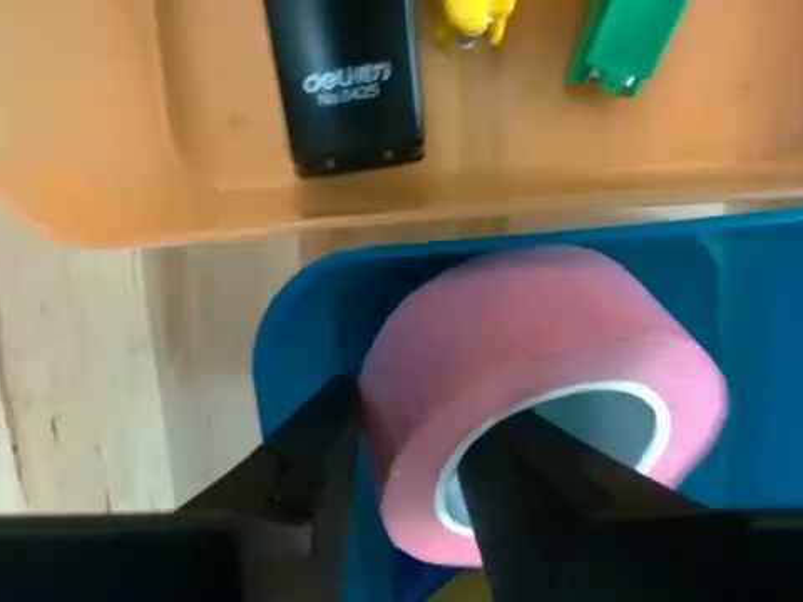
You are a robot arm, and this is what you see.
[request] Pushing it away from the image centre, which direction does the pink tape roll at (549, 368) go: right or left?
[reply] Right
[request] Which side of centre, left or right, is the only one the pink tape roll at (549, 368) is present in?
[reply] Right
